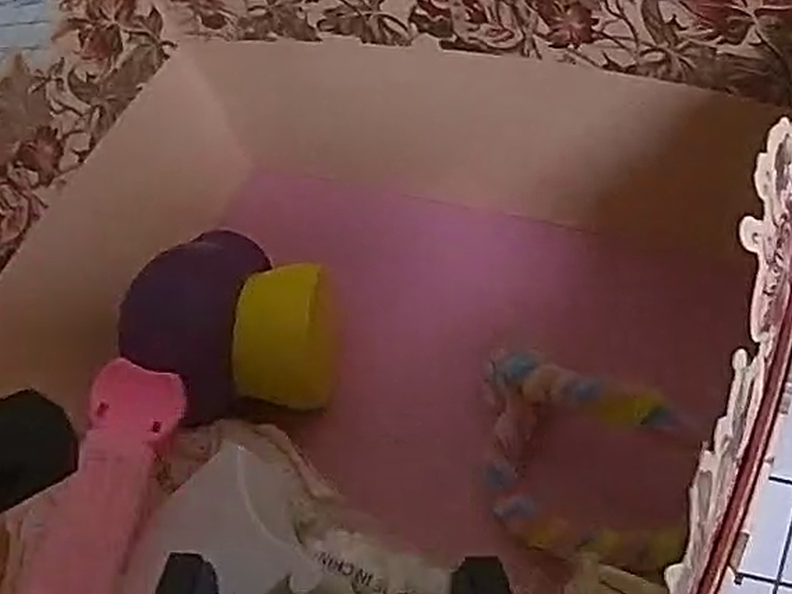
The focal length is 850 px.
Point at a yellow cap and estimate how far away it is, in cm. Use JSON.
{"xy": [290, 348], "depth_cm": 24.2}
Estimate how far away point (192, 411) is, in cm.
24.2
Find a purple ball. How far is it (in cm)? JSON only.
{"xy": [178, 313], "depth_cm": 24.6}
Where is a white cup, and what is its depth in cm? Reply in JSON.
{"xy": [234, 543], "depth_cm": 20.4}
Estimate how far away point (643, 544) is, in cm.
19.9
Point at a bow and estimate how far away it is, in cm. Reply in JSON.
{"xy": [74, 571], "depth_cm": 21.1}
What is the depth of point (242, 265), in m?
0.259
